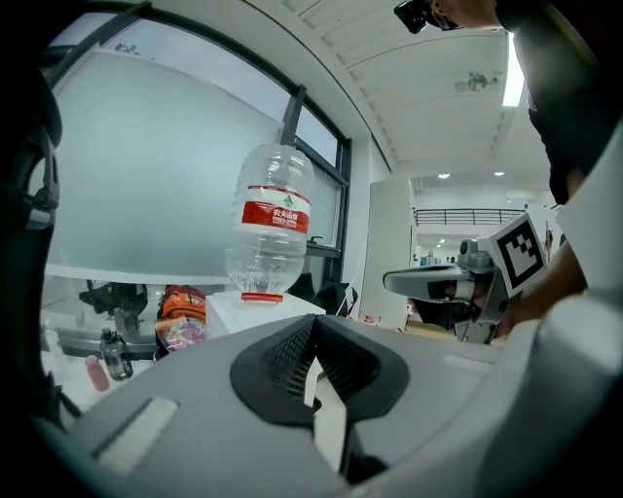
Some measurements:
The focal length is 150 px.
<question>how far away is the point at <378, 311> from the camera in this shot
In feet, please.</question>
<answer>3.9</answer>
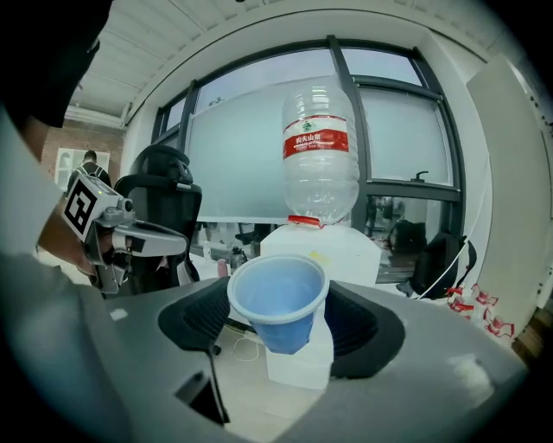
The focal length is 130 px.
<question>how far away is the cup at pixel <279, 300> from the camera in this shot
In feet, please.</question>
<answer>0.3</answer>
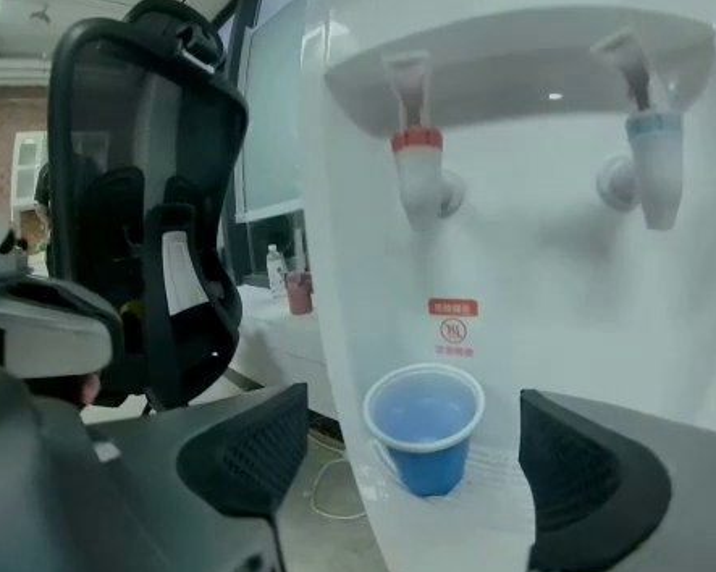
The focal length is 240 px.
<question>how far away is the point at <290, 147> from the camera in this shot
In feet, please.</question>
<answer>3.3</answer>
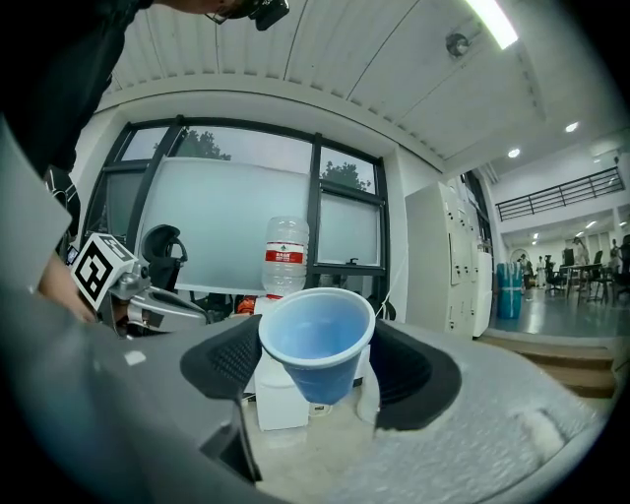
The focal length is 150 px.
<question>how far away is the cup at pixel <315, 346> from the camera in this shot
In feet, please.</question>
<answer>0.3</answer>
